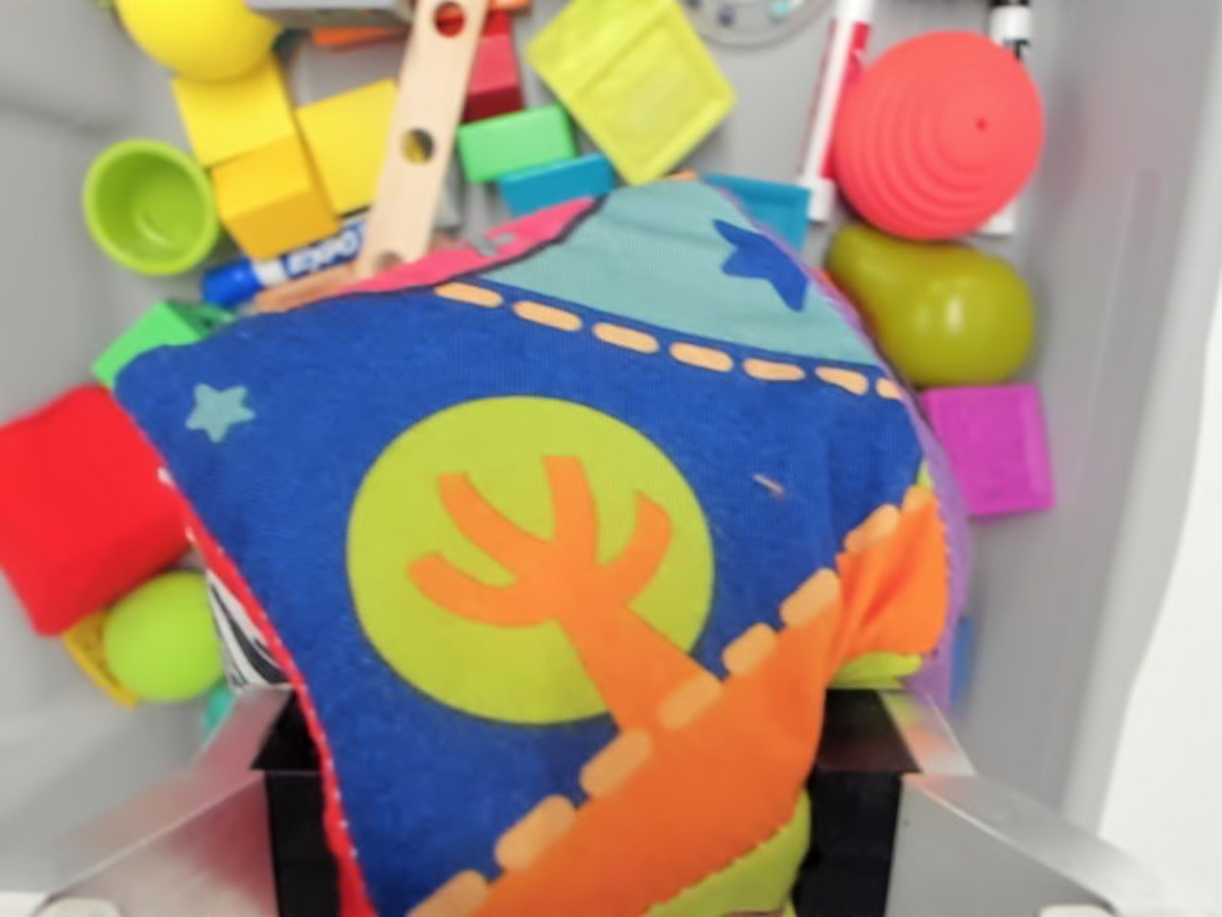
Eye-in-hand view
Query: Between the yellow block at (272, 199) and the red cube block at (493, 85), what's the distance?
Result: Approx. 105 millimetres
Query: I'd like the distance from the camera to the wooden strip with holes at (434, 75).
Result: Approx. 393 millimetres
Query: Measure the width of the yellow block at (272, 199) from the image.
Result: Approx. 43 millimetres
